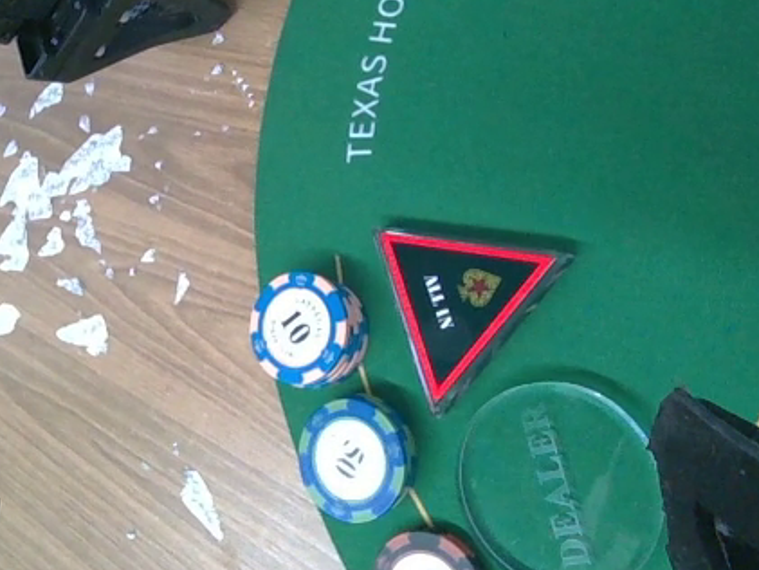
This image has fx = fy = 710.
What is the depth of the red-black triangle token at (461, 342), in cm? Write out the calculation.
Physical size ≈ 5.1 cm
Edge pixels: (454, 400), (475, 242)
Apparent size = √((475 - 454)² + (400 - 242)²) = 159 px
Depth = focal length × physical size / apparent size = 710 × 5.1 / 159 = 22.8 cm
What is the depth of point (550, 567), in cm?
20.8
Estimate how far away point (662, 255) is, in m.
0.21
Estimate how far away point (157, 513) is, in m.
0.29
